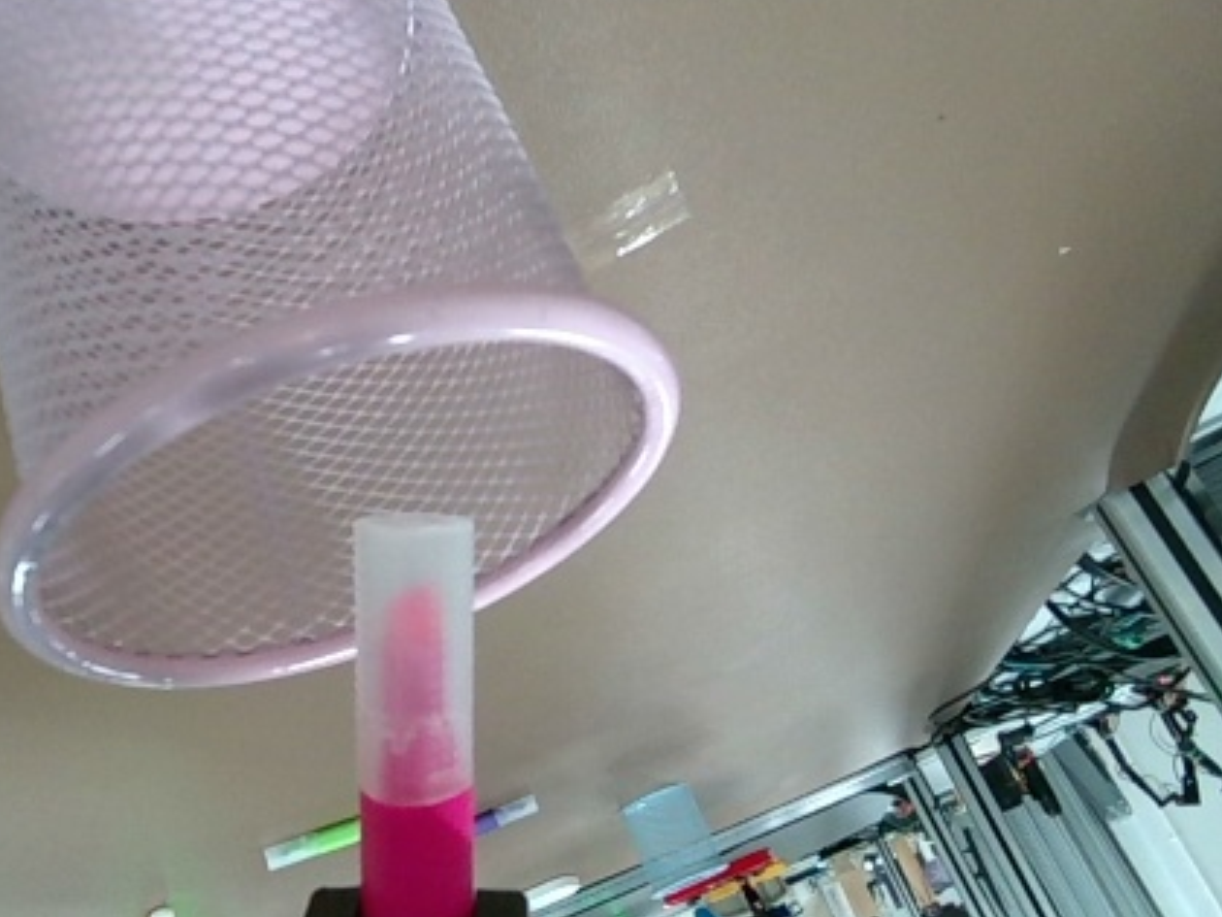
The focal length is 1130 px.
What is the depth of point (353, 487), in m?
0.187
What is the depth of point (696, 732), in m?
0.982
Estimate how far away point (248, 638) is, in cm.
17.7
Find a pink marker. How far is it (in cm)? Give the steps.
Position in the image: (414, 566)
Endpoints: (362, 864), (472, 864)
Apparent size = 472 - 362 = 110 px
Physical size ≈ 1.4 cm
Depth = focal length × physical size / apparent size = 1130 × 1.4 / 110 = 14.4 cm
